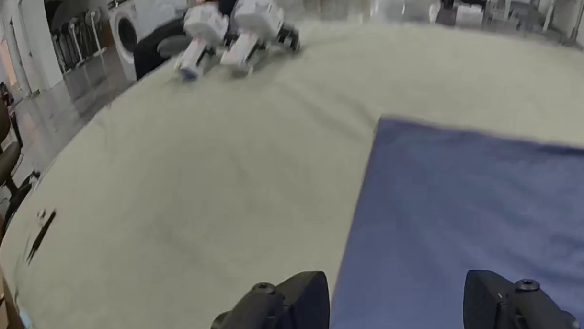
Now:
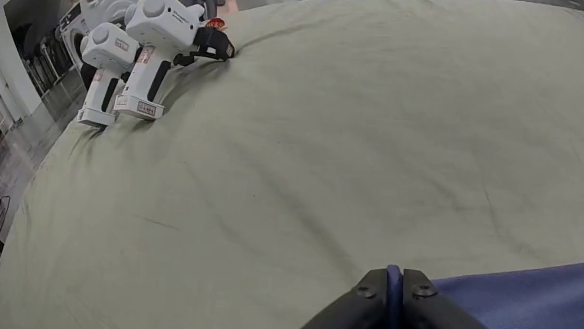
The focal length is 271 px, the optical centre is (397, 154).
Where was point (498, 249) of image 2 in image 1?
[447, 128]
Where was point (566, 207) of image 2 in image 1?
[485, 122]
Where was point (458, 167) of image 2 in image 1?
[432, 103]
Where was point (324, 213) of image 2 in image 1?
[368, 111]
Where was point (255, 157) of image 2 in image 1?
[330, 93]
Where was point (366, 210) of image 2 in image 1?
[388, 112]
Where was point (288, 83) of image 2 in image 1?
[344, 67]
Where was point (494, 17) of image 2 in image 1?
[474, 46]
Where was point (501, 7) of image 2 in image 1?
[482, 40]
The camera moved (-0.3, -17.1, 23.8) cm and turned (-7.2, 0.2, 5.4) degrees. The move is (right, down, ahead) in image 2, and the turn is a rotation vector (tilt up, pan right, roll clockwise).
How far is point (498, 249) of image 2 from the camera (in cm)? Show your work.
In image 1: (447, 128)
Lens distortion: too large to triangulate
Estimated depth ~ 18.1 cm
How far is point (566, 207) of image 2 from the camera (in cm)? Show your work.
In image 1: (485, 122)
Lens distortion: too large to triangulate
Estimated depth ~ 20.1 cm
